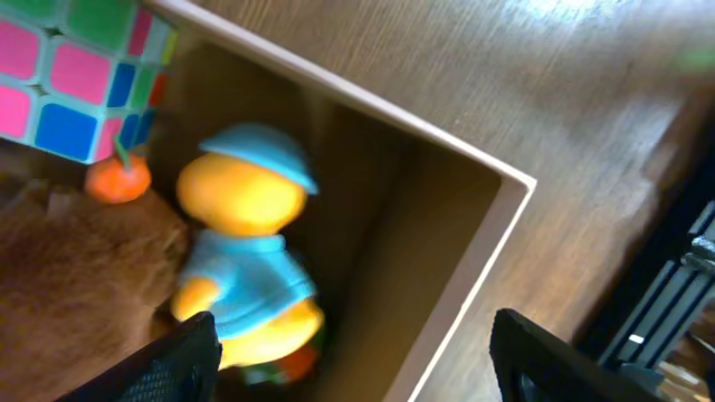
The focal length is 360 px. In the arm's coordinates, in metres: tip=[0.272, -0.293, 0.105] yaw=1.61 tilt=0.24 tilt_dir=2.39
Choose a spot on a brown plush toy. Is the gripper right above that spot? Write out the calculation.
Brown plush toy: pixel (93, 255)
Where the gripper would land: (321, 206)
Offset right in the image: about -0.085 m
Offset up in the image: about 0.004 m
Image right, in the arm's axes = (cos(yaw), sin(yaw)) = (cos(1.61), sin(1.61)) = (-0.039, 0.999)
Image up, in the arm's axes = (-sin(yaw), cos(yaw)) = (-0.999, -0.039)
Move = offset right * image right + offset up * image up = -0.085 * (-0.039, 0.999) + 0.004 * (-0.999, -0.039) = (-0.001, -0.085) m
Goal = tip + move = (0.272, -0.293) + (-0.001, -0.085) = (0.271, -0.378) m
Length of the move = sqrt((-0.001)^2 + (-0.085)^2) = 0.085 m
Lined up (within 0.02 m)? 0.085 >= 0.02, so no
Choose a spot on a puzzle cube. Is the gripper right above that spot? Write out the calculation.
Puzzle cube: pixel (24, 38)
Where the gripper would land: (321, 206)
Offset right in the image: about -0.091 m
Offset up in the image: about 0.075 m
Image right, in the arm's axes = (cos(yaw), sin(yaw)) = (cos(1.61), sin(1.61)) = (-0.039, 0.999)
Image up, in the arm's axes = (-sin(yaw), cos(yaw)) = (-0.999, -0.039)
Move = offset right * image right + offset up * image up = -0.091 * (-0.039, 0.999) + 0.075 * (-0.999, -0.039) = (-0.071, -0.094) m
Goal = tip + move = (0.272, -0.293) + (-0.071, -0.094) = (0.201, -0.387) m
Length of the move = sqrt((-0.071)^2 + (-0.094)^2) = 0.118 m
Lined up (within 0.02 m)? 0.118 >= 0.02, so no
